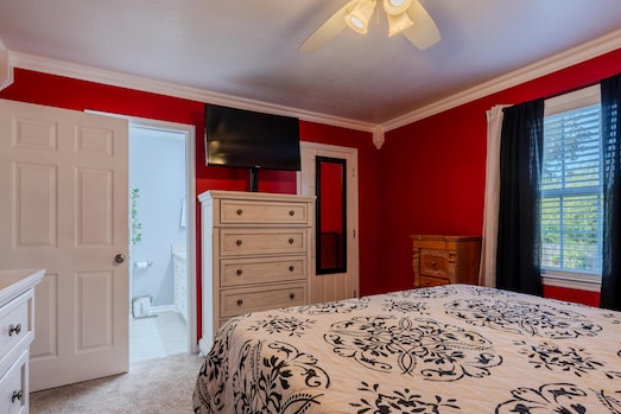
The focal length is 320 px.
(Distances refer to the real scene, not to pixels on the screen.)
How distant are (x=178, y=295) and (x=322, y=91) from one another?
3.33 metres

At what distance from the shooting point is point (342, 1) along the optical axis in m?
1.93

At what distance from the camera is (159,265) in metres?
4.73

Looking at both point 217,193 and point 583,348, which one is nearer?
point 583,348

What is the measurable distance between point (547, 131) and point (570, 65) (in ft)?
1.63

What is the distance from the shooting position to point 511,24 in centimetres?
220

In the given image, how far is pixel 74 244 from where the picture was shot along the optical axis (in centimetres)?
236

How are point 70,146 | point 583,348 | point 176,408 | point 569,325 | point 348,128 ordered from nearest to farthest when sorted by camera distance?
point 583,348 → point 569,325 → point 176,408 → point 70,146 → point 348,128

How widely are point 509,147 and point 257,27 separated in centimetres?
230

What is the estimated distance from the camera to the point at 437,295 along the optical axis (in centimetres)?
181

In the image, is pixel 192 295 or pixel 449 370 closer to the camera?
pixel 449 370

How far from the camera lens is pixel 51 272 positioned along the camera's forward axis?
2261 millimetres

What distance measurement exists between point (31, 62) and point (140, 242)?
9.02ft

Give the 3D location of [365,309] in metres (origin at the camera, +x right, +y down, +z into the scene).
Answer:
(0.26, 0.49, 1.53)

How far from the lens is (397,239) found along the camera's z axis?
4043 mm

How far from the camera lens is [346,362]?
919 millimetres

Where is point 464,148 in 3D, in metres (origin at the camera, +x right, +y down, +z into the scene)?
(1.54, -0.58, 3.31)

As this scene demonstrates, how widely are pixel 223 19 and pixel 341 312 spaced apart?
1912 mm

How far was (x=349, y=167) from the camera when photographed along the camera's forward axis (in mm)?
4103

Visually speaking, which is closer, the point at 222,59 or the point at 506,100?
the point at 222,59

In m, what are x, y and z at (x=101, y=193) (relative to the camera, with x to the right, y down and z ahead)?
(-1.65, -0.10, 2.48)

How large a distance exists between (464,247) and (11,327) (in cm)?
308

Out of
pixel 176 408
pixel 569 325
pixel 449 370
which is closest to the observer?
pixel 449 370
